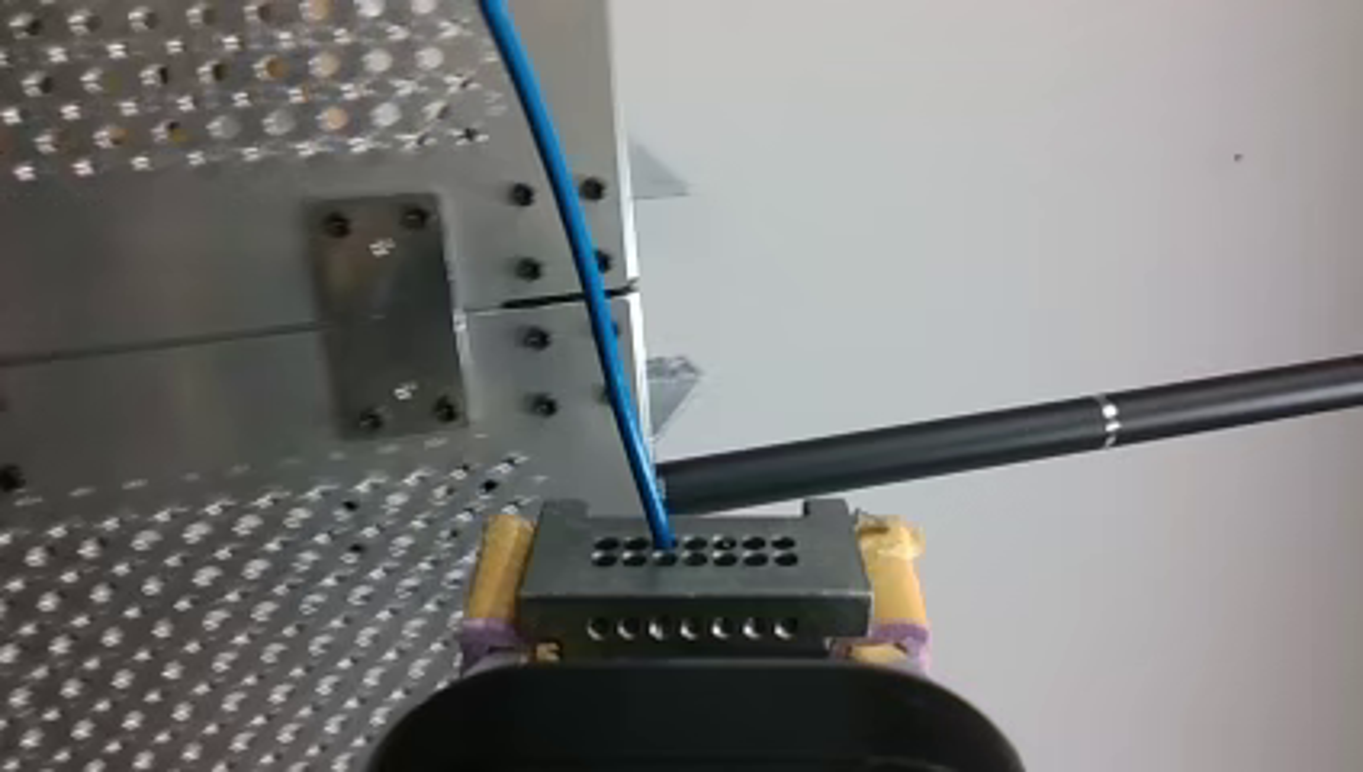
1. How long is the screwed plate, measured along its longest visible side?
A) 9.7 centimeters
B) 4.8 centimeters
A) 9.7 centimeters
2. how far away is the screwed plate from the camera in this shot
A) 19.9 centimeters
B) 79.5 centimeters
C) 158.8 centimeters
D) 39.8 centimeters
D) 39.8 centimeters
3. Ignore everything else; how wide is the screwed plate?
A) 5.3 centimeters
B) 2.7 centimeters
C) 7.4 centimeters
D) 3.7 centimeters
A) 5.3 centimeters
